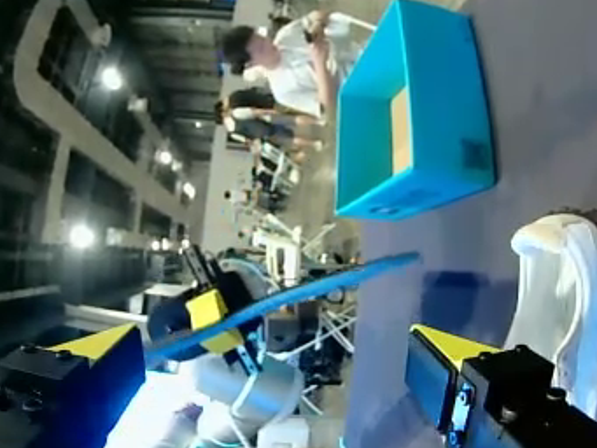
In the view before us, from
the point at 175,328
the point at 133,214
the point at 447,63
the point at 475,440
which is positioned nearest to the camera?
the point at 475,440

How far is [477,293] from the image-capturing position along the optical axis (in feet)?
1.62

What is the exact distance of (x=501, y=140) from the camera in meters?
0.46

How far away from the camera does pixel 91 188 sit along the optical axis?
21.854ft

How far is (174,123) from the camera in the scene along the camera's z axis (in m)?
7.49

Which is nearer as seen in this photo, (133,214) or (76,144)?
(76,144)

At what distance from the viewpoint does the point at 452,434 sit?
0.08m

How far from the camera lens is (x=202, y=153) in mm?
7567

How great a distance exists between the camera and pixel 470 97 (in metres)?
0.48

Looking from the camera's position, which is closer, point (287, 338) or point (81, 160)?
point (287, 338)

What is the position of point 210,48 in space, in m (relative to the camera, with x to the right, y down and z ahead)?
(-1.801, -3.655, 6.909)

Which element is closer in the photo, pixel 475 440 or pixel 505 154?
pixel 475 440

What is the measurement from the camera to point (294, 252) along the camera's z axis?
10.940 feet

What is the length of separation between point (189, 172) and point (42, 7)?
179.68 inches

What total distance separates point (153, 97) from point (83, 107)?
1.78 m

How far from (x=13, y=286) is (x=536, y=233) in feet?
22.01

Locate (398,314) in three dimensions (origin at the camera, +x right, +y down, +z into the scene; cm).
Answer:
(21.4, 19.5, 75.7)

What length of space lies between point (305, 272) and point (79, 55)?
5.84 m

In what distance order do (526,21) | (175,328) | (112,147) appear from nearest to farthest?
(175,328) → (526,21) → (112,147)

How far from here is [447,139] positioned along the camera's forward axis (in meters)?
0.46

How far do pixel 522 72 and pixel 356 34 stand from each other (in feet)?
5.15

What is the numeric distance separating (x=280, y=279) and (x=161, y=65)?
19.927ft

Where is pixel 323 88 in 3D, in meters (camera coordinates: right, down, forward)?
(0.127, -0.671, 1.744)
